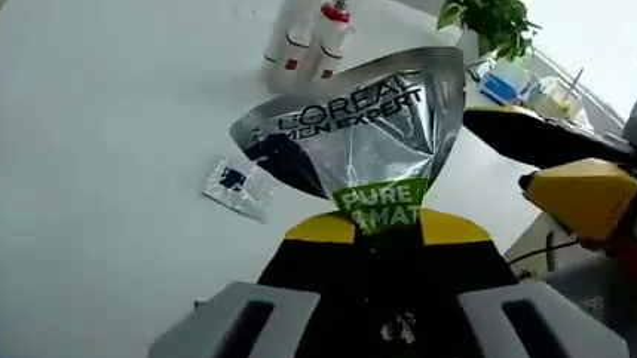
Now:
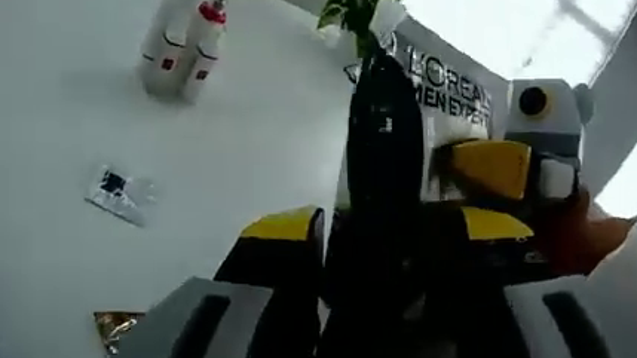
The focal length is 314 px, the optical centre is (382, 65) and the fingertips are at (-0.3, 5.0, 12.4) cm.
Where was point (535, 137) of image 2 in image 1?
out of view
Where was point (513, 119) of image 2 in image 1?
out of view
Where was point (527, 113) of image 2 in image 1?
out of view
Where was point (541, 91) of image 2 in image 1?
out of view
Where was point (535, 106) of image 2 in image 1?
out of view
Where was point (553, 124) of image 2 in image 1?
out of view
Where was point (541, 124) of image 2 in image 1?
out of view
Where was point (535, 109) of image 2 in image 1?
out of view
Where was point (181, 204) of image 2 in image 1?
[303, 201]
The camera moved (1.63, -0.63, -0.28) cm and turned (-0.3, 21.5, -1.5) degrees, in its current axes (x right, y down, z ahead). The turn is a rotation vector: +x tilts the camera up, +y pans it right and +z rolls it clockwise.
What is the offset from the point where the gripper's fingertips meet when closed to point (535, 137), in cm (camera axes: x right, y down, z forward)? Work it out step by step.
In image 1: out of view, so can't triangulate
Depth ≈ 20.1 cm
Right of the camera ≈ 10.9 cm
Down from the camera ≈ 5.1 cm
Offset = (right, down, depth) - fingertips = (10.9, 5.1, 20.1) - (-0.3, 5.0, 12.4) = (11.2, 0.1, 7.7) cm
Would the fingertips close on that exact spot? no
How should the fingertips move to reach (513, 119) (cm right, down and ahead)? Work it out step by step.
In image 1: out of view, so can't triangulate
Depth ≈ 21.5 cm
Right of the camera ≈ 9.6 cm
Down from the camera ≈ 4.0 cm
Offset = (right, down, depth) - fingertips = (9.6, 4.0, 21.5) - (-0.3, 5.0, 12.4) = (9.9, -1.0, 9.1) cm
Would the fingertips close on that exact spot? no
